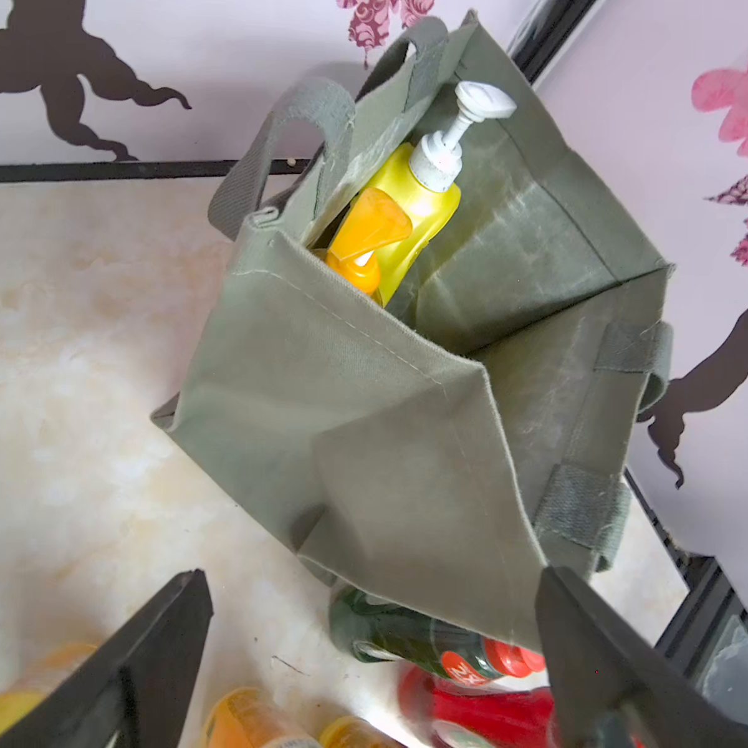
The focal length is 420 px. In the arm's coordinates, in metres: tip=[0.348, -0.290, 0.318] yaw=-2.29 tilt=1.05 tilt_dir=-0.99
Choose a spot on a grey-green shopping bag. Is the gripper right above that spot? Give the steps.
Grey-green shopping bag: pixel (351, 388)
Spot straight below the gripper: (210, 611)
Error right in the image ≈ 0.023 m
Error up in the image ≈ 0.086 m
Image right, in the arm's axes = (cos(yaw), sin(yaw)) = (cos(-2.29), sin(-2.29)) = (-0.659, -0.752)
Image up, in the arm's axes = (-sin(yaw), cos(yaw)) = (0.752, -0.659)
Move = error right · image right + error up · image up = 0.023 · (-0.659, -0.752) + 0.086 · (0.752, -0.659) = (0.050, -0.074) m
New position = tip + move = (0.348, -0.290) + (0.050, -0.074) = (0.398, -0.364) m
Length of the move = √(0.050² + (-0.074)²) = 0.089 m
Lined up (within 0.02 m)? 0.089 ≥ 0.02, so no
